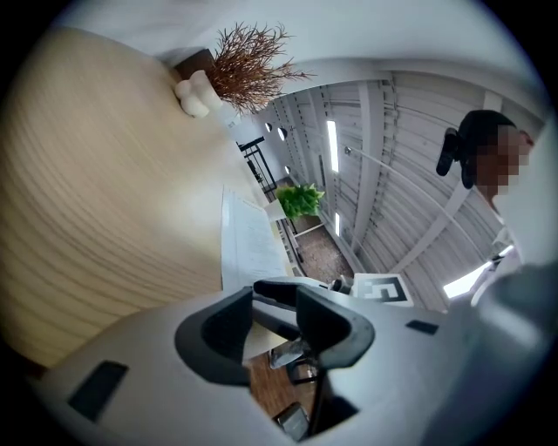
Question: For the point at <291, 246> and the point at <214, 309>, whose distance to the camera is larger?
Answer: The point at <291, 246>

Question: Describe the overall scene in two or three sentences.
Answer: A wide-angle, tilted view shows a light wooden tabletop inside a large room with a high, ribbed ceiling and bright strip lights. Reddish-brown dried twigs and a leafy green plant stand out, and a person with a blurred face is at the right. A dark gripper and a black-and-white square marker appear toward the bottom.

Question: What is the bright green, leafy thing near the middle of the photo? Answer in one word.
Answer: Plant

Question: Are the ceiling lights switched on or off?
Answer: Switched on

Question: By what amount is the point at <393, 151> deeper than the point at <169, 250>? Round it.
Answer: 157 cm

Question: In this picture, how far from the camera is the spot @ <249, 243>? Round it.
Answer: 25 cm

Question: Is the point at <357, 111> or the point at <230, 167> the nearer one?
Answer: The point at <230, 167>

